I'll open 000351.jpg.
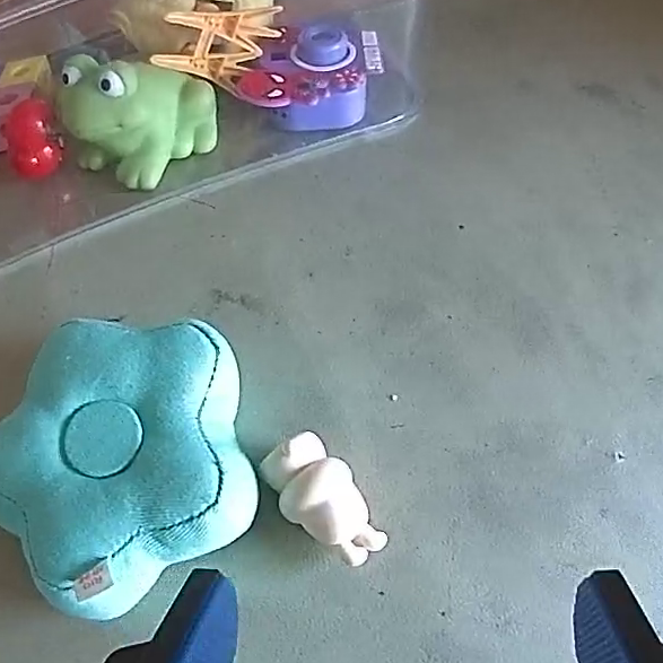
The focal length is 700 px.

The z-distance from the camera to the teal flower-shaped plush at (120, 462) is 0.16 metres.
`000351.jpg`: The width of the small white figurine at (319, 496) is 0.02 metres.
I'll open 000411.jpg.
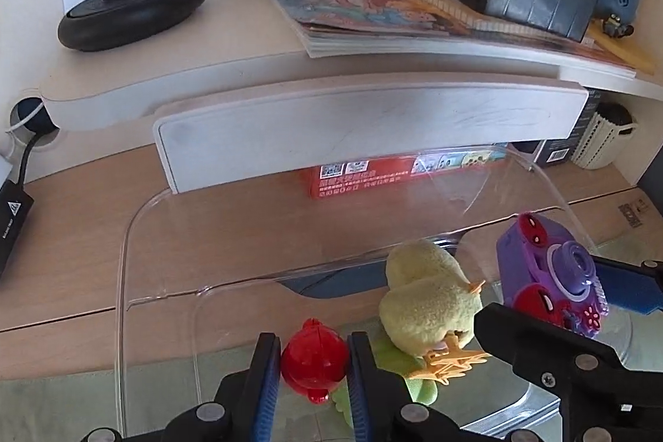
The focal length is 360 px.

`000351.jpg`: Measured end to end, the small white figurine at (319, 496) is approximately 0.04 metres.
